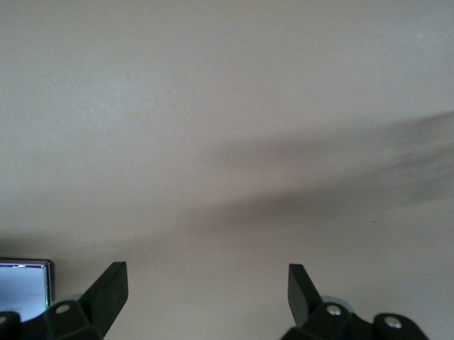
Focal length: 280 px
The side-to-side move that centers the gripper on the phone at column 22, row 287 is 23.9 centimetres to the left.
In the eye-in-hand camera, the up/down gap between the gripper's aim and the phone at column 22, row 287 is 10.2 centimetres down.
The axial distance from the jaws to the phone at column 22, row 287 is 16.0 centimetres.
